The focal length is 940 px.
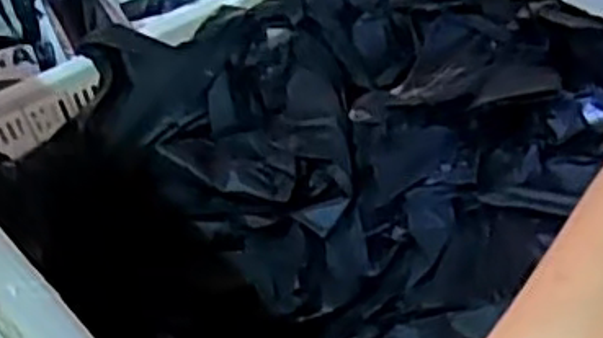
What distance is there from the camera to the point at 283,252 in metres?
1.015

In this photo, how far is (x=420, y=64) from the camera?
1.120 metres

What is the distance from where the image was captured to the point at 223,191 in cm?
108.5

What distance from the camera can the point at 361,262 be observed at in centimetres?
101.8

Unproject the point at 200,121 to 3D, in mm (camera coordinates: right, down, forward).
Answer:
(-125, -58, 1160)

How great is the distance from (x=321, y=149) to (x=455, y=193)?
0.160 metres

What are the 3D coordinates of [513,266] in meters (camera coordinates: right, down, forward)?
(0.220, 0.102, 0.968)

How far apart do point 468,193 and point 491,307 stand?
138 millimetres

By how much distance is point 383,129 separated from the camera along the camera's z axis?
1.045 m

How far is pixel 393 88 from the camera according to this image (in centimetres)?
113.6

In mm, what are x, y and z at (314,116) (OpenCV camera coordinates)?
(15, -61, 1105)

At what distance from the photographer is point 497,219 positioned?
1.007m

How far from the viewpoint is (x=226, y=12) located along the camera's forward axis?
1210 millimetres

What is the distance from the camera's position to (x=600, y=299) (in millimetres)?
290
